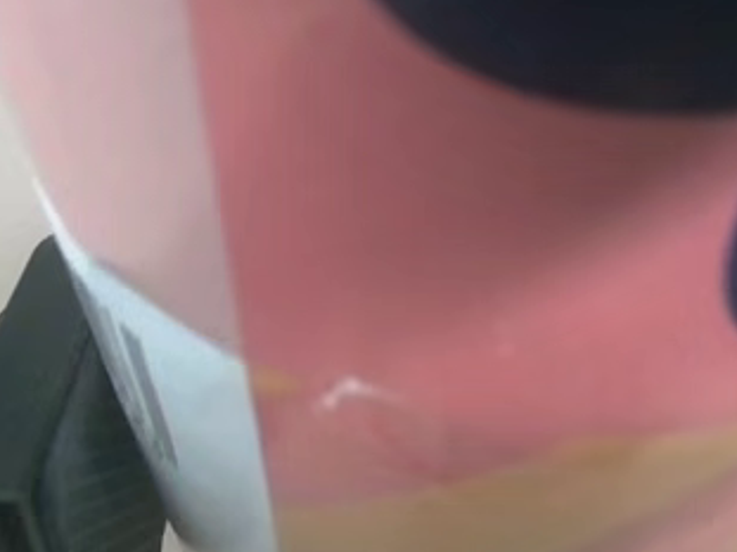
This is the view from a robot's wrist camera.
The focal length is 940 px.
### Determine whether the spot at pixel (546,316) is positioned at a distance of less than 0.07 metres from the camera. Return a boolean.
True

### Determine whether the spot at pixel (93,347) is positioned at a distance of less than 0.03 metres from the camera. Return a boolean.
False

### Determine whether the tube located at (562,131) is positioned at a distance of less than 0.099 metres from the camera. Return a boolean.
True

